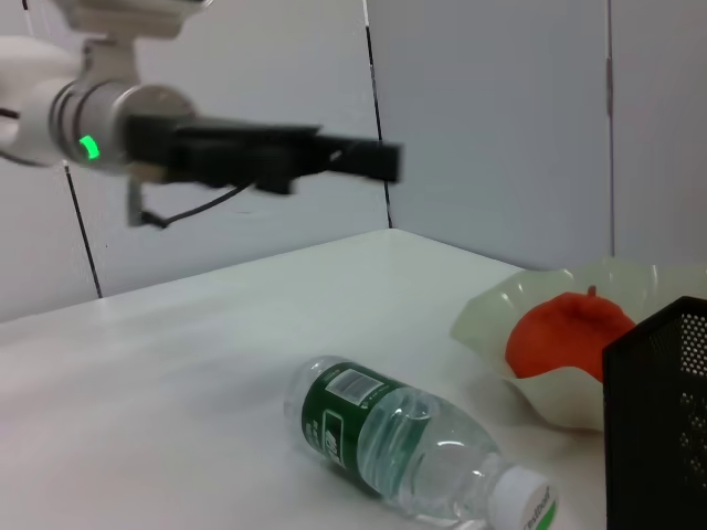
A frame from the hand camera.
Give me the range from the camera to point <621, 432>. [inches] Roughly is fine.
Around 11 inches.
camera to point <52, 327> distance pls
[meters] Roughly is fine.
Looks like 0.73 meters.
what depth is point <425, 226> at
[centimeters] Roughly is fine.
I'd say 89 centimeters.
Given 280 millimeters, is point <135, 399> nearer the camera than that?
No.
